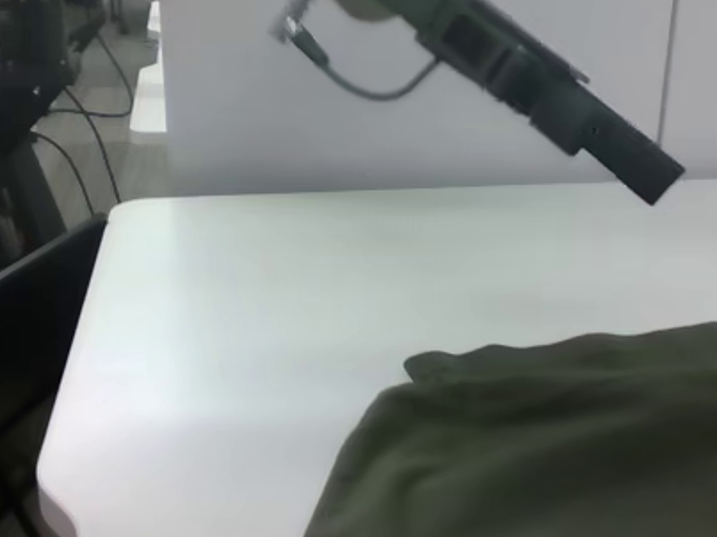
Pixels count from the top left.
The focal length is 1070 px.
Input: How far into the scene is the point at (438,187), counting from the camera?
Output: 89.4 cm.
Input: How far into the scene is the point at (82,4), counting from the camera?
Output: 206.0 cm.
Input: How far into the scene is the point at (523,472), counting from the camera?
Output: 46.6 cm.
Input: How far into the scene is the point at (436,521), counting from the camera?
Output: 43.4 cm.
Input: How far into the scene is the point at (214,223), counting from the camera?
Output: 80.4 cm.
Input: How far into the scene is the point at (239,450), counting from the camera?
Output: 50.5 cm.
Input: The point at (128,278) — depth?
Output: 70.2 cm.
Input: distance from the point at (436,521) to the point at (438,187)?
Output: 49.1 cm.
